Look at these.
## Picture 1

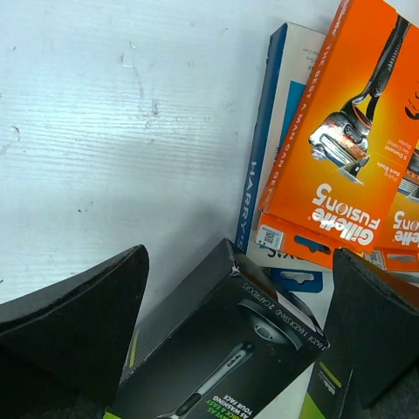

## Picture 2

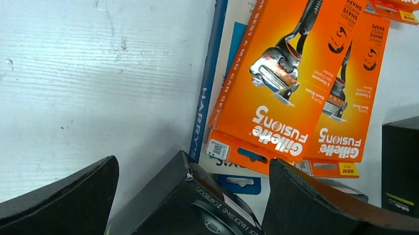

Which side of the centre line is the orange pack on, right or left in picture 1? right
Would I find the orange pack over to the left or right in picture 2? right
